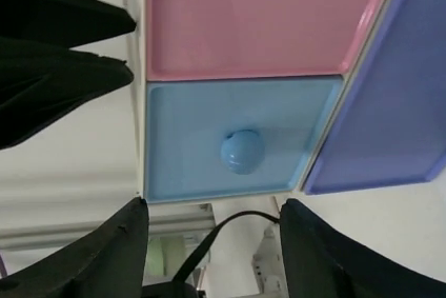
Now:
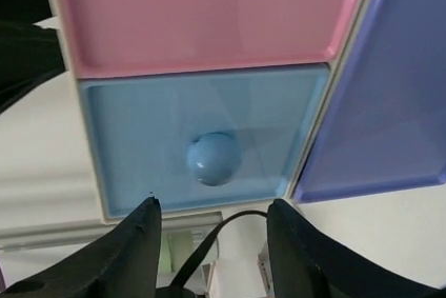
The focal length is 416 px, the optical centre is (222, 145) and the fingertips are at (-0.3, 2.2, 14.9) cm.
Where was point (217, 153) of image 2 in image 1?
[245, 147]
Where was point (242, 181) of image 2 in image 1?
[263, 172]
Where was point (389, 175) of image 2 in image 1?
[385, 171]
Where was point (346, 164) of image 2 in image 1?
[350, 160]
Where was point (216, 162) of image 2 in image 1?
[244, 155]
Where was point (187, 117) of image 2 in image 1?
[224, 116]
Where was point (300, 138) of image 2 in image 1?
[314, 136]
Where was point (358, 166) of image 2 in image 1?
[360, 163]
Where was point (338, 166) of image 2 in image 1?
[343, 162]
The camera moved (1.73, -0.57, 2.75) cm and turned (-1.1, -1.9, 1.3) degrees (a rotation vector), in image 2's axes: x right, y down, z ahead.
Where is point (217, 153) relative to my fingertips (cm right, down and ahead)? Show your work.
Match in image 1: (245, 147)
Lens distortion: small
Without the rotation = (245, 147) rotated by (1.1, 1.9, -1.3) degrees = (259, 138)
Parallax in x = 259 - 217 = 42 px
Pixels from centre = 259 - 222 = 37 px
Depth = (focal length × move right - pixels from centre × move ahead) / parallax = (416 × 1.73 - 37 × 2.75) / 42 = (719.68 - 101.75) / 42 = 617.93 / 42 = 14.7 cm
Right of the camera = (x - centre x) × depth / focal length = (217 - 222) × 14.7 / 416 = -0.2 cm
Down from the camera = (y - centre y) × depth / focal length = (153 - 145) × 14.7 / 416 = 0.3 cm
From the fingertips = (right, down, depth) - fingertips = (-0.2, 0.3, 14.7) - (-0.3, 2.2, 14.9) = (0.1, -1.9, -0.2) cm
Between the fingers? maybe
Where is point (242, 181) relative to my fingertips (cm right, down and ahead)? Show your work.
Match in image 1: (263, 172)
Lens distortion: small
Without the rotation = (263, 172) rotated by (1.1, 1.9, -1.3) degrees = (277, 163)
Parallax in x = 277 - 242 = 35 px
Pixels from centre = 277 - 222 = 55 px
Depth = (focal length × move right - pixels from centre × move ahead) / parallax = (416 × 1.73 - 55 × 2.75) / 35 = (719.68 - 151.25) / 35 = 568.43 / 35 = 16.2 cm
Right of the camera = (x - centre x) × depth / focal length = (242 - 222) × 16.2 / 416 = 0.8 cm
Down from the camera = (y - centre y) × depth / focal length = (181 - 145) × 16.2 / 416 = 1.4 cm
From the fingertips = (right, down, depth) - fingertips = (0.8, 1.4, 16.2) - (-0.3, 2.2, 14.9) = (1.1, -0.8, 1.3) cm
Between the fingers? maybe
